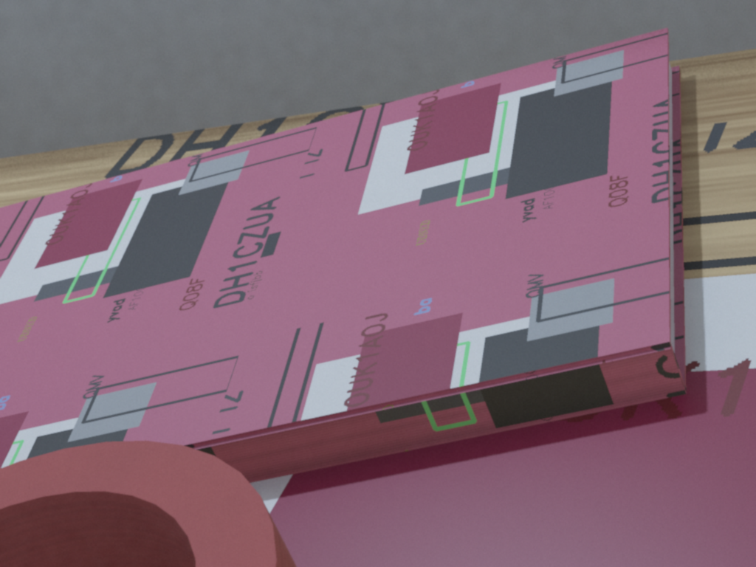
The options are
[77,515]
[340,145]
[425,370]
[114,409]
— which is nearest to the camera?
[77,515]

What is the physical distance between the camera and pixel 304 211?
1.436ft

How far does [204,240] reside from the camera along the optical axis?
1.458 feet

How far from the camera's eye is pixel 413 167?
436 millimetres

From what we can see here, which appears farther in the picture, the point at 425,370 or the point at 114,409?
the point at 114,409

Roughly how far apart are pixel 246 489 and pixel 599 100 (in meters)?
0.186

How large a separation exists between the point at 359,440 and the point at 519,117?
11.6cm

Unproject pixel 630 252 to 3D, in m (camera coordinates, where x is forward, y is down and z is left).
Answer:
(0.367, -0.007, -0.054)

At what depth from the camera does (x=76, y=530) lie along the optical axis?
0.304 m

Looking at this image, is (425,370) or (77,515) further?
(425,370)

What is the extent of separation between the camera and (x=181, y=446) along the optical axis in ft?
0.979

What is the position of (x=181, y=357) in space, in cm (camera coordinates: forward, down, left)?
(39.8, 1.7, 4.5)

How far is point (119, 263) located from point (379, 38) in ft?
1.118

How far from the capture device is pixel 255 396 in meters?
0.373

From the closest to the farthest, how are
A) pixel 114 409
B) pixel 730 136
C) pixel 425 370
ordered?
pixel 425 370 < pixel 114 409 < pixel 730 136

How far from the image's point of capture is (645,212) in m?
0.378

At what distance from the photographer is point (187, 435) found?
1.211 ft

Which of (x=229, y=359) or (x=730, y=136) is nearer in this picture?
(x=229, y=359)

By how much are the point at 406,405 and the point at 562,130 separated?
4.08 inches

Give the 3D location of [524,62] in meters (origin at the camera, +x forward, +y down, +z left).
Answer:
(0.747, -0.096, -0.064)

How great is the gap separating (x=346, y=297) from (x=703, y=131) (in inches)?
3.98

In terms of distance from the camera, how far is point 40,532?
1.002 feet

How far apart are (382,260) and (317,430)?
5.8 cm
